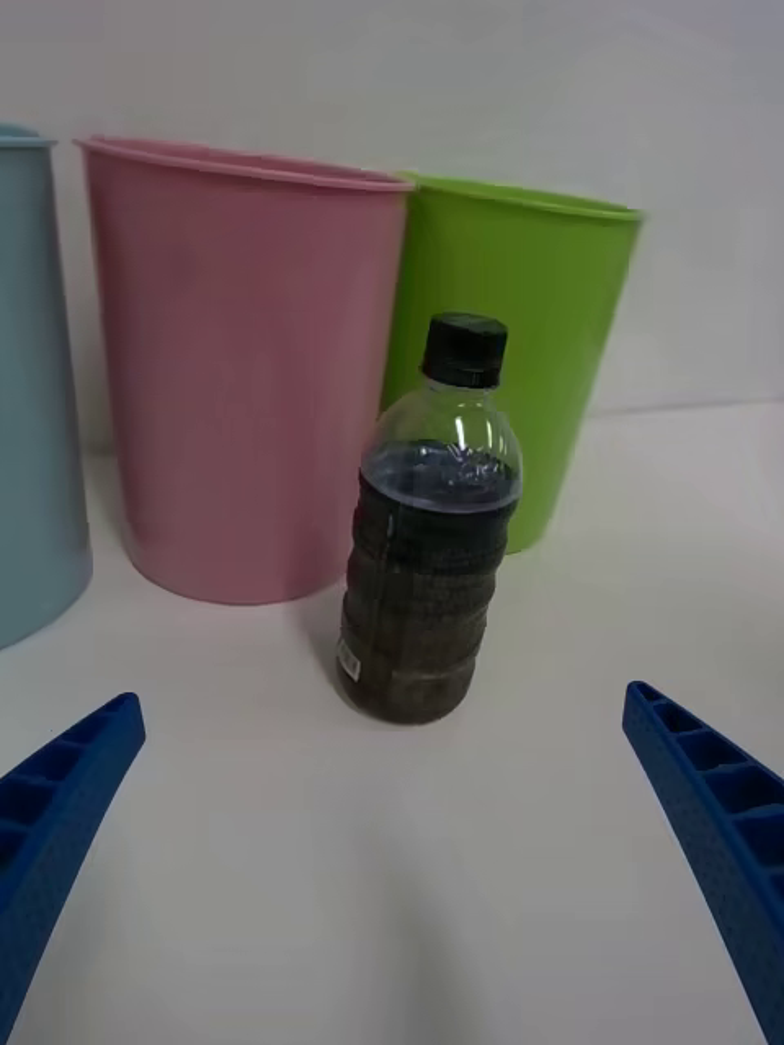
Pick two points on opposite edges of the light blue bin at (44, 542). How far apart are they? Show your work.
Real size: about 22.2 cm
Edge pixels: (45, 141), (45, 624)
Size in the image = 624 - 141 = 483 px
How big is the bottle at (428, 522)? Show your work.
Real size: about 18.3 cm
Edge pixels: (378, 716), (483, 317)
Size in the image = sqrt((483 - 378)^2 + (716 - 317)^2) = 413 px
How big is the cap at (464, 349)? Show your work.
Real size: about 2.9 cm
Edge pixels: (427, 343), (502, 356)
Size in the image = sqrt((502 - 427)^2 + (356 - 343)^2) = 76 px
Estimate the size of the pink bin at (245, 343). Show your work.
Real size: about 26.2 cm
Edge pixels: (184, 593), (247, 155)
Size in the image = sqrt((247 - 184)^2 + (593 - 155)^2) = 443 px
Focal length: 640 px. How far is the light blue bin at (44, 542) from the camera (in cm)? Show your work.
Depth = focal length * real size / size in the image = 640 * 22.2 / 483 = 29.4 cm
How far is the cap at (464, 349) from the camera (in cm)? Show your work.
Depth = focal length * real size / size in the image = 640 * 2.9 / 76 = 24.4 cm
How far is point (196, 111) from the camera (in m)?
0.407
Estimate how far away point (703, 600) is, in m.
0.430
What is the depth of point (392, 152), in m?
0.471
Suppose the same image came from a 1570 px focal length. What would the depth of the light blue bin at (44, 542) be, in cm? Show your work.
Depth = focal length * real size / size in the image = 1570 * 22.2 / 483 = 72.2 cm
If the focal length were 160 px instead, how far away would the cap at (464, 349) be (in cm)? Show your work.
Depth = focal length * real size / size in the image = 160 * 2.9 / 76 = 6.1 cm
